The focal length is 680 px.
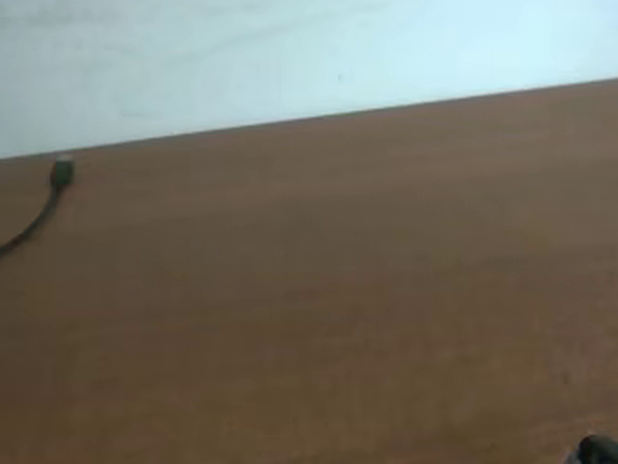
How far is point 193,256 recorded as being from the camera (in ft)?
1.465

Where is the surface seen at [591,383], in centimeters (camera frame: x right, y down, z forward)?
(13.4, 7.2, 33.4)

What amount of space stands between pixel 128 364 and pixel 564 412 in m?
0.218

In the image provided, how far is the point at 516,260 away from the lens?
0.424 metres

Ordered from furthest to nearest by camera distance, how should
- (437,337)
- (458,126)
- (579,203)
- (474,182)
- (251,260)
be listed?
(458,126)
(474,182)
(579,203)
(251,260)
(437,337)

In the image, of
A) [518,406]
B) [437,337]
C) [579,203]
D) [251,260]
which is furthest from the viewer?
[579,203]

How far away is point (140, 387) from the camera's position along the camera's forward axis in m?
0.344

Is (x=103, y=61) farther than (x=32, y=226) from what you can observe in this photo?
Yes

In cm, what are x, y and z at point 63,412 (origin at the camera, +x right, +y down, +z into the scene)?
(-12.3, 9.1, 33.2)

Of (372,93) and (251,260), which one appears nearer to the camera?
(251,260)

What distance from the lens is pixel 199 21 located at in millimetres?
570

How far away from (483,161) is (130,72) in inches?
12.05

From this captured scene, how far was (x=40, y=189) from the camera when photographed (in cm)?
53.9

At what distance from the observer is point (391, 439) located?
310 mm

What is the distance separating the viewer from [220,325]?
1.260 feet

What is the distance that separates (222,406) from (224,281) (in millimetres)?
105

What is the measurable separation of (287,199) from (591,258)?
20.8cm

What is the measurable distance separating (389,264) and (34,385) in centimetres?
21.8

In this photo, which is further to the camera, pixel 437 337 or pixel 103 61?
pixel 103 61

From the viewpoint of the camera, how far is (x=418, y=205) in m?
0.484

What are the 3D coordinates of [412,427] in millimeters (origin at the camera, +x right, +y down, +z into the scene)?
(47, 90, 317)

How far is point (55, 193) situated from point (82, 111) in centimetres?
10.1

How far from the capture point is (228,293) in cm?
40.9
